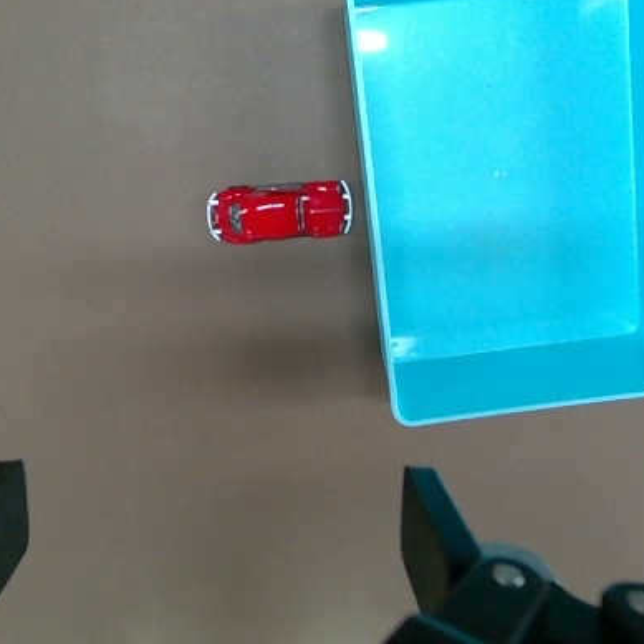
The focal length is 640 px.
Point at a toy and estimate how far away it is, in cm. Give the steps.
Location: (278, 212)
Edges: (207, 217), (351, 208)
Size in pixels = sqrt((351 - 207)^2 + (217 - 208)^2) = 144 px
Physical size ≈ 11.6 cm
Depth = focal length * physical size / size in pixels = 640 * 11.6 / 144 = 51.6 cm
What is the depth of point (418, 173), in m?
0.53
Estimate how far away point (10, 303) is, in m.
0.55
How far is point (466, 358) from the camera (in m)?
0.55
